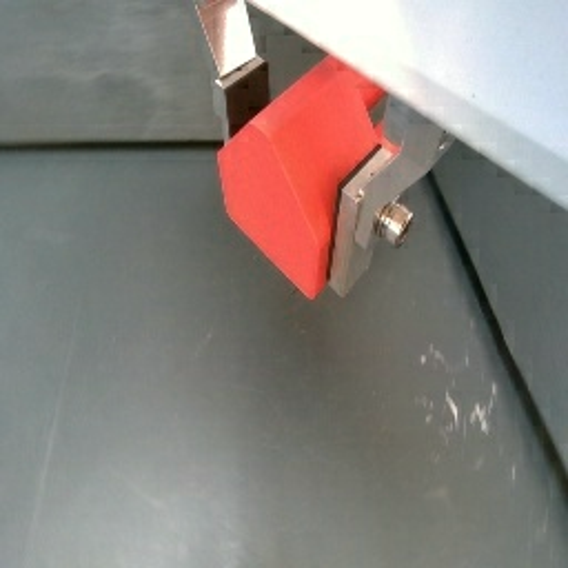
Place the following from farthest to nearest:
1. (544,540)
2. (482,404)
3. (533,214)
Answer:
(533,214) → (482,404) → (544,540)

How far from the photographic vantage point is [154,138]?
269 mm

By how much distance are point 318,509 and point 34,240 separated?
21.3cm

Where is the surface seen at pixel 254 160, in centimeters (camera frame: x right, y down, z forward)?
(-0.8, -3.1, 11.8)

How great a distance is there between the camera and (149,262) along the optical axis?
0.222 metres

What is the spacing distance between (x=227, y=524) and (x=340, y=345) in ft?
0.309

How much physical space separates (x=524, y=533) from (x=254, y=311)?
0.520 feet

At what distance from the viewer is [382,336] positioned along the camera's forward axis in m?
0.208

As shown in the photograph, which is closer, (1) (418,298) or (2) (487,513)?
(2) (487,513)

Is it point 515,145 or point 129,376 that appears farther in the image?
point 129,376

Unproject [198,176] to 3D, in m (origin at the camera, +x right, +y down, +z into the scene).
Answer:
(-0.060, -0.062, 0.264)

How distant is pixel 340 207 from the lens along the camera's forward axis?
0.109m

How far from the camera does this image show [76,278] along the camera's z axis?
8.36 inches

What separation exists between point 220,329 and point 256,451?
5.7 centimetres

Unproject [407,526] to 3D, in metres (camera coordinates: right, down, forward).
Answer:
(0.060, 0.085, 0.160)

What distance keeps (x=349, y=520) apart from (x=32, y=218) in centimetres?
24.2

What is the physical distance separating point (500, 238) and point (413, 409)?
0.107m

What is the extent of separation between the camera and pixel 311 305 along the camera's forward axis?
215mm

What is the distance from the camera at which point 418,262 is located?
9.39 inches

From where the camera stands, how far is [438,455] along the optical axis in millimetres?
176

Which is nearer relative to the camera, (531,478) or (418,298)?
(531,478)

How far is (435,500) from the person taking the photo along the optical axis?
0.545 feet

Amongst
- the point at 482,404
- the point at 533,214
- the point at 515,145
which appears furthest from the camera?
the point at 533,214
